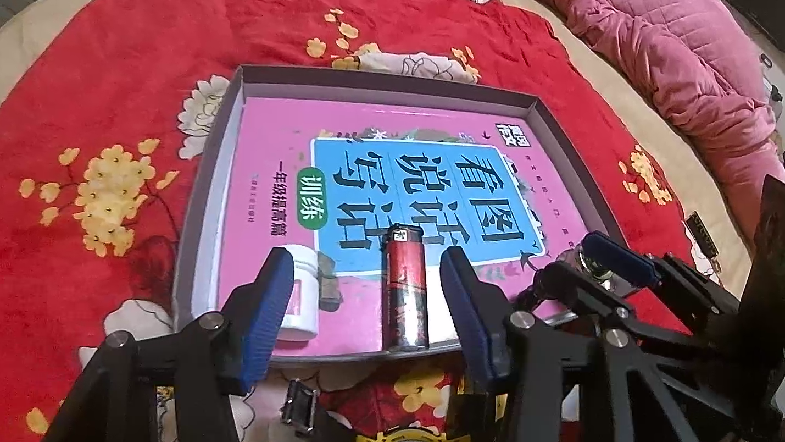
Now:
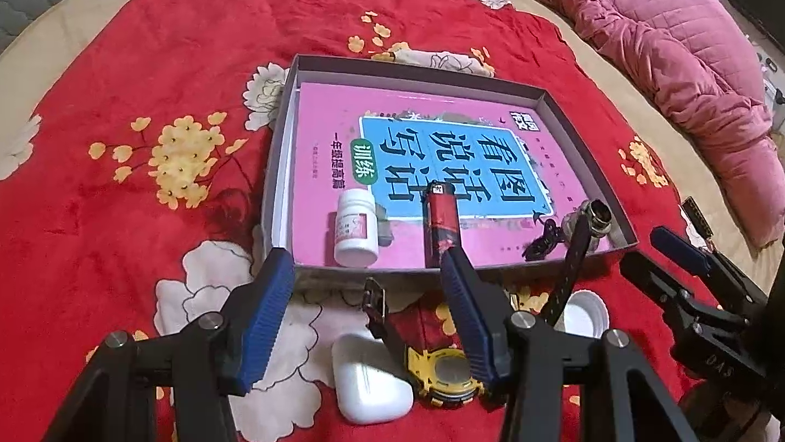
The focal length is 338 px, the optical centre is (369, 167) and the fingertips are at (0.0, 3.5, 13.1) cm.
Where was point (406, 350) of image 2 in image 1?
[353, 440]
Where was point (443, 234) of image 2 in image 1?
[403, 297]
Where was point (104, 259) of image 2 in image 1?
[29, 316]
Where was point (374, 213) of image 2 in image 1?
[314, 275]
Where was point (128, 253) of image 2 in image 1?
[50, 311]
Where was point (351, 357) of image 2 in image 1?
out of view
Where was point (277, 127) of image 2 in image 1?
[206, 158]
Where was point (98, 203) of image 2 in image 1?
[25, 250]
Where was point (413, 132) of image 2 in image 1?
[376, 156]
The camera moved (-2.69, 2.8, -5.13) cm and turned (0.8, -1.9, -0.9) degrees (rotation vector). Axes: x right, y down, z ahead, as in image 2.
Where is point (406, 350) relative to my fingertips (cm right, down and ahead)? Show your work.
Match in image 1: (353, 440)
Lens distortion: too large to triangulate
Depth ≈ 17.1 cm
Right of the camera ≈ 2.1 cm
Down from the camera ≈ 10.4 cm
Offset = (right, down, depth) - fingertips = (2.1, 10.4, 17.1) - (0.0, 3.5, 13.1) = (2.1, 6.9, 4.0) cm
Would closing now pinch that exact spot? no
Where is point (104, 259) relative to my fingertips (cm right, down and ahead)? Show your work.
Match in image 1: (29, 316)
Lens distortion: too large to triangulate
Depth ≈ 16.3 cm
Right of the camera ≈ -17.2 cm
Down from the camera ≈ 6.0 cm
Offset = (right, down, depth) - fingertips = (-17.2, 6.0, 16.3) - (0.0, 3.5, 13.1) = (-17.2, 2.5, 3.2) cm
Would closing now pinch that exact spot? no
